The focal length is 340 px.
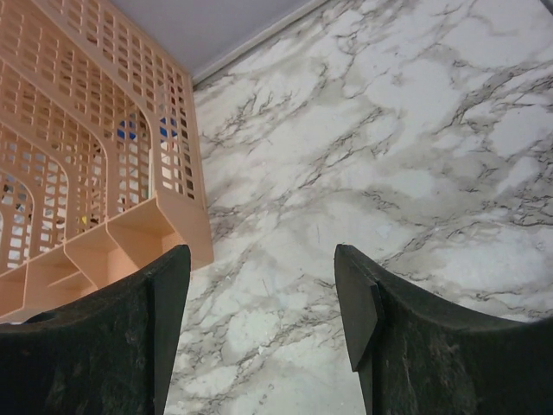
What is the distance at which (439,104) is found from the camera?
1.125 feet

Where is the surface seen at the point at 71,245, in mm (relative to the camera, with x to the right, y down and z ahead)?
(-263, 47, 430)

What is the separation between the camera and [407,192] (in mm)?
333

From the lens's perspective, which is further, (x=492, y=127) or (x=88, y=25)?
(x=88, y=25)

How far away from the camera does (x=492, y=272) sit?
0.281m

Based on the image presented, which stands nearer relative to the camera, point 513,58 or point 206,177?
point 513,58

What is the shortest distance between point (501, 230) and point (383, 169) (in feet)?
0.392

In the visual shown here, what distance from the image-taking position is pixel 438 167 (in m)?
0.326

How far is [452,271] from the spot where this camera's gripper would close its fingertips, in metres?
0.219

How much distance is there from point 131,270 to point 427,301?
0.435 meters

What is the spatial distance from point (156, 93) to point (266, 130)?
15.2 cm

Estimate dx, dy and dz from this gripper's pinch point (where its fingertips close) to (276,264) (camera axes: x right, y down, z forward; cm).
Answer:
(0.5, 4.4, 22.9)

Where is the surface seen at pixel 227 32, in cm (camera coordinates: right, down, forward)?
(-7.5, -26.3, 50.3)

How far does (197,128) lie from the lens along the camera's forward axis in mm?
503

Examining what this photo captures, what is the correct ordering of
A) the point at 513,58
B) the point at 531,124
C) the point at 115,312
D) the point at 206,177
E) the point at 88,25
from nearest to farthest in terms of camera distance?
the point at 115,312
the point at 531,124
the point at 513,58
the point at 88,25
the point at 206,177

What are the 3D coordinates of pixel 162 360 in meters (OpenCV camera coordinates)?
(-0.038, 0.049, 0.111)

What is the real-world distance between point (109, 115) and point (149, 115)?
10.3 cm

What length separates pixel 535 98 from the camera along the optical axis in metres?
0.303

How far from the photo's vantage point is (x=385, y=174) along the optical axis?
0.348 m

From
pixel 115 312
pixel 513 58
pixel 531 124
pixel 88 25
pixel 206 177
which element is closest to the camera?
pixel 115 312

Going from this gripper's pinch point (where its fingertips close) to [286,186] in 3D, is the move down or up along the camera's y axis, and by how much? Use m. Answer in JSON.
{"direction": "up", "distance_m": 0.045}

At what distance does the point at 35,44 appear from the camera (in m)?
0.399

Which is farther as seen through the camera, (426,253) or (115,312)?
(426,253)

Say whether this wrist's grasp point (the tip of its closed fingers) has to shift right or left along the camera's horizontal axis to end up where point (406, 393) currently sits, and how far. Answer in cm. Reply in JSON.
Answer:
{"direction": "right", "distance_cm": 3.5}

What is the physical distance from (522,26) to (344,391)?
1.267 feet

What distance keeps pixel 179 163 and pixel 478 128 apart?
1.115ft

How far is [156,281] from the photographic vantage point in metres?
0.105
